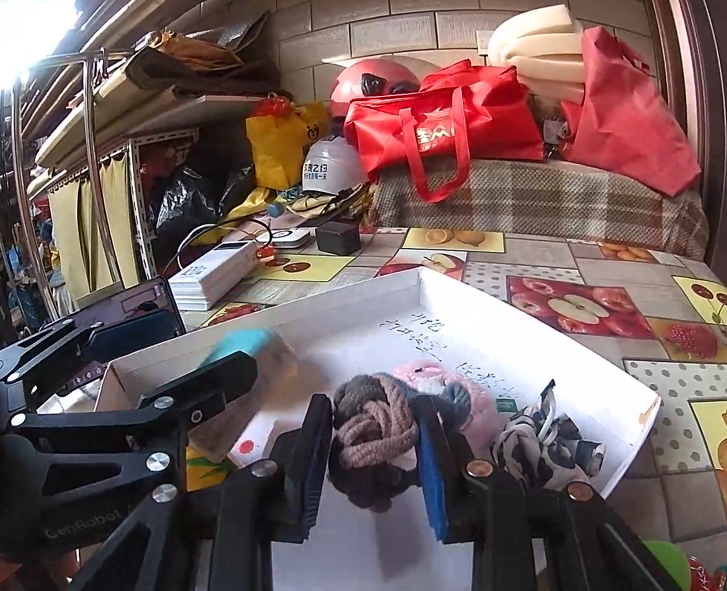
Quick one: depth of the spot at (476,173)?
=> 61.4 centimetres or so.
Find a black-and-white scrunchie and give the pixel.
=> (542,438)
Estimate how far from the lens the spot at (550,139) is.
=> 66.0 centimetres.
